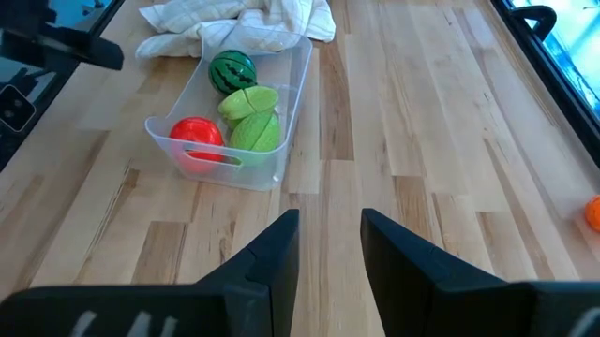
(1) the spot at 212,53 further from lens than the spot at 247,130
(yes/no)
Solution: yes
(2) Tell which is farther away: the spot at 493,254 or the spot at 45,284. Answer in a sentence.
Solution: When the spot at 493,254 and the spot at 45,284 are compared by camera distance, the farther is the spot at 493,254.
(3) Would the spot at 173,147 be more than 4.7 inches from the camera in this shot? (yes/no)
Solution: yes
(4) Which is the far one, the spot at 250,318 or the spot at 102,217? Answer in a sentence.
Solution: Comparing how far the spot at 250,318 and the spot at 102,217 are from the camera, the farther is the spot at 102,217.
